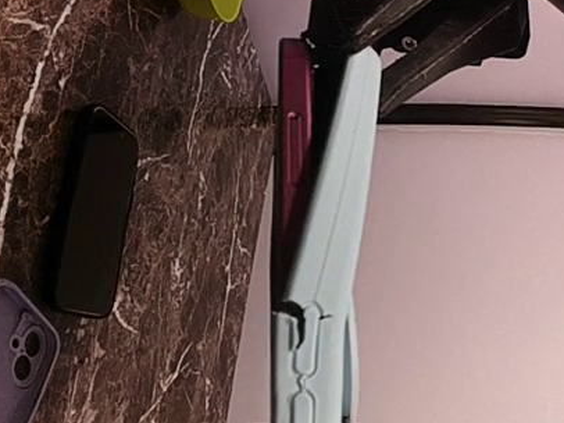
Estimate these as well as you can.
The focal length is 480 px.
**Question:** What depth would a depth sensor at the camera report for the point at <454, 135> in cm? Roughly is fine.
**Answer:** 84

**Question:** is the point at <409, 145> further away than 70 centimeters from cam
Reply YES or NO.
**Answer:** YES.

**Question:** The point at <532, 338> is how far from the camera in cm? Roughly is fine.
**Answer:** 63

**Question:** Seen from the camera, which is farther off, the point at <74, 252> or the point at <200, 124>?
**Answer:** point at <200, 124>

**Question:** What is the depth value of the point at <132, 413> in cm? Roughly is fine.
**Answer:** 39

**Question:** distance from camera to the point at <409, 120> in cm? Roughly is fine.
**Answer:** 87

